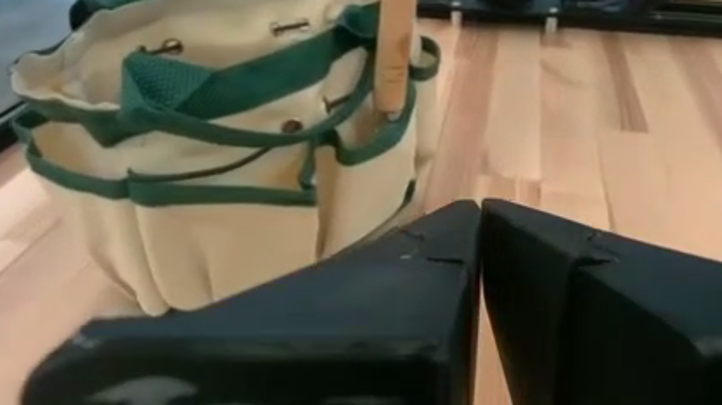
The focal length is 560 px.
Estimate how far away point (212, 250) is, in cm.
25.3
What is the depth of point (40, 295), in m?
0.31
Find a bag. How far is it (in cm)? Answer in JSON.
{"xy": [220, 142], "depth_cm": 22.3}
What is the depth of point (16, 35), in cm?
268.1
